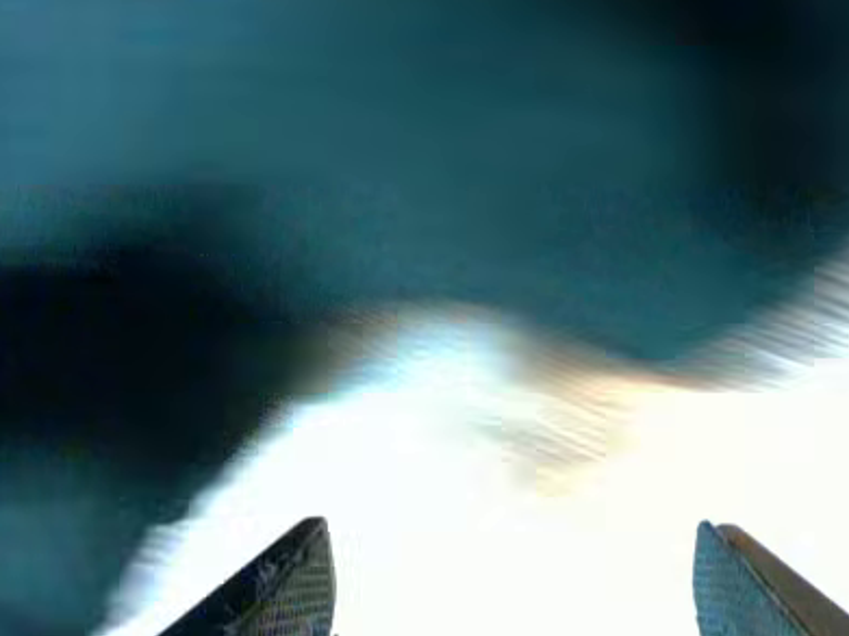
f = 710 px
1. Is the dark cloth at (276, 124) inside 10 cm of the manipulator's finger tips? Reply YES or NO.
YES.
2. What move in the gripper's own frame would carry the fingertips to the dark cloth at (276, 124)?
3.8 cm left / 5.0 cm up / 3.5 cm forward.
